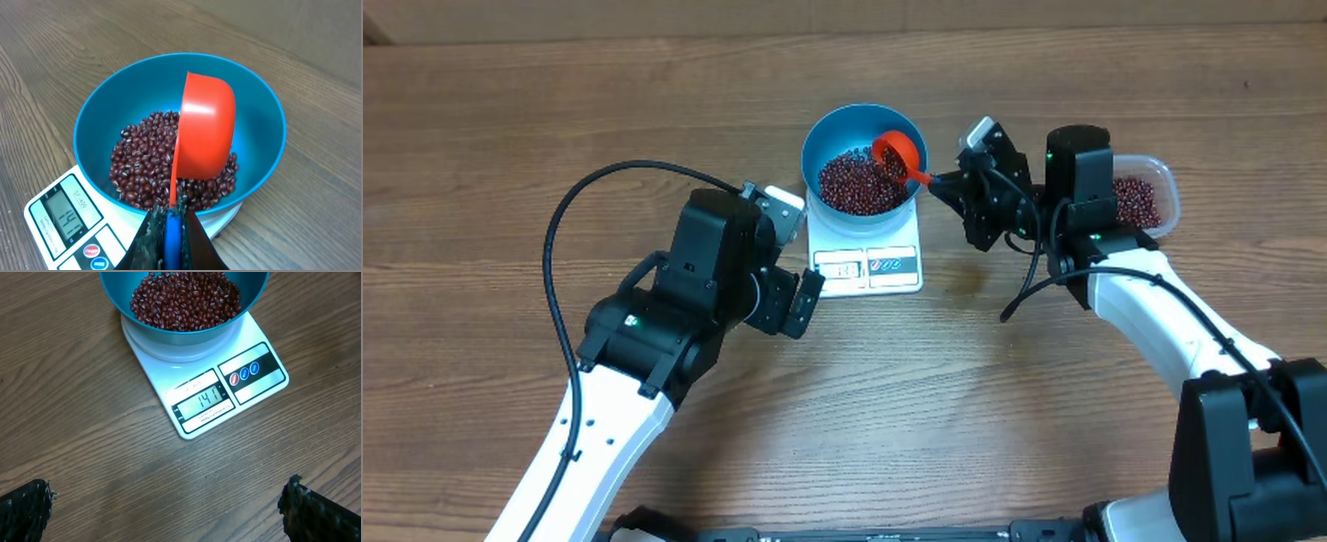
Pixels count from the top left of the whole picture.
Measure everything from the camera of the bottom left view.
Can you measure pixel (301, 335) to the white scale seen at (229, 384)?
[a] 1.1 inches
[b] 5.1 inches
[c] 10.7 inches
[d] 2.4 inches
[b] 5.1 inches
How far would I have to move to get from pixel (241, 387) to pixel (268, 502) in a straight line?
[a] 5.4 inches
[b] 11.7 inches
[a] 5.4 inches
Please compute the straight-line distance between pixel (143, 373) and pixel (6, 326).
[a] 13.4 inches
[b] 3.1 inches
[c] 8.2 inches
[d] 5.1 inches
[c] 8.2 inches
camera to the white scale seen at (229, 384) distance pls
[a] 11.7 inches
[b] 30.3 inches
[c] 18.9 inches
[d] 7.3 inches
[a] 11.7 inches
what is distance of pixel (241, 387) to the camera
[a] 4.0 inches
[b] 2.3 inches
[c] 6.8 inches
[d] 11.7 inches
[d] 11.7 inches
Is pixel (268, 502) or pixel (260, 311) the nearer one?
[a] pixel (260, 311)
[b] pixel (268, 502)
[b] pixel (268, 502)
Tell me how far into the scene pixel (234, 473) sits, measured from the camera.
[a] 16.4 inches
[b] 8.1 inches
[c] 11.5 inches
[d] 5.7 inches
[c] 11.5 inches
how far between pixel (234, 473) and pixel (260, 311)
[a] 4.5 inches
[b] 8.7 inches
[b] 8.7 inches
